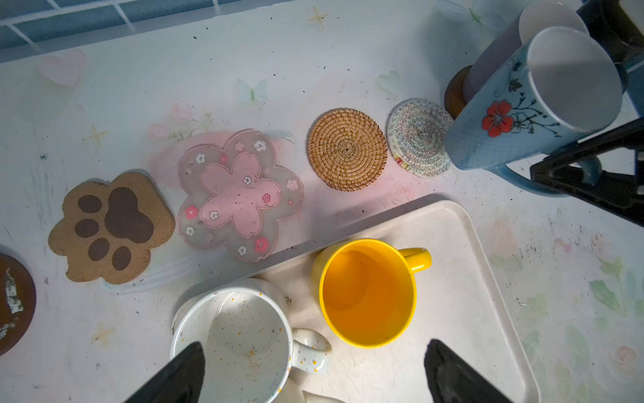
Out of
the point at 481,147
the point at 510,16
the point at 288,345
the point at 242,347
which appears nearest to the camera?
the point at 288,345

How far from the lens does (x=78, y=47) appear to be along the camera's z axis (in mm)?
283

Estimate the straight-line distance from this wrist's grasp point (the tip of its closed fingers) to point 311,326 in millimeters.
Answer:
187

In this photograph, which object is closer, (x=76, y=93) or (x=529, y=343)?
(x=76, y=93)

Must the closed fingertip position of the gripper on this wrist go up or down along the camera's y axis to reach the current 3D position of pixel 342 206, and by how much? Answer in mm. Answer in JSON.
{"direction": "up", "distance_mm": 58}

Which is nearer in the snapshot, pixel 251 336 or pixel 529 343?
pixel 251 336

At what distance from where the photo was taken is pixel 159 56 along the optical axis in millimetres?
291

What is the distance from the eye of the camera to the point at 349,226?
289 millimetres

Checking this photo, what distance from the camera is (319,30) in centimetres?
32.1

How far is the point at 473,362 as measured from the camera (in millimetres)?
281

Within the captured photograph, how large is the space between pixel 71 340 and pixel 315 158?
1.081 feet

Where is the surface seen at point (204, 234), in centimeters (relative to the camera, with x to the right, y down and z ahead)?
(-13.2, 2.4, 26.8)

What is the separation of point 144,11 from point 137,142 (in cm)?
17.2

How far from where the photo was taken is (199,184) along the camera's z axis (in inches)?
10.82

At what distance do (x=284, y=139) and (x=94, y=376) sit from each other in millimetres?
323

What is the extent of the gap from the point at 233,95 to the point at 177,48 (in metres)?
0.093

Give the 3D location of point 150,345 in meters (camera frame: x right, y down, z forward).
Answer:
(-0.181, 0.135, 0.248)

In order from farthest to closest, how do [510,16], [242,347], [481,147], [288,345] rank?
[510,16] > [242,347] > [481,147] > [288,345]

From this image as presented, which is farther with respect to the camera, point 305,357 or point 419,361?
point 419,361

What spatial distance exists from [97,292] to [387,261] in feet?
1.031

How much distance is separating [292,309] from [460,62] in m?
0.410

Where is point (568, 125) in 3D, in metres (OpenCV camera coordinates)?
(0.171, -0.056, 0.153)

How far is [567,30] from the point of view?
0.169m

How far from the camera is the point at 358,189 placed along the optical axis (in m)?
0.293

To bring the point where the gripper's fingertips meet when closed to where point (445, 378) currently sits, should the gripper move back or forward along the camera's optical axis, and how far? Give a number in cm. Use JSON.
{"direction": "back", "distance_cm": 1.7}

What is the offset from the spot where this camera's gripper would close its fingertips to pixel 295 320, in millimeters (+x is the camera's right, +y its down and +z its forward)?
(-23, 67, 171)

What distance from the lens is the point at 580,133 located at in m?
0.155
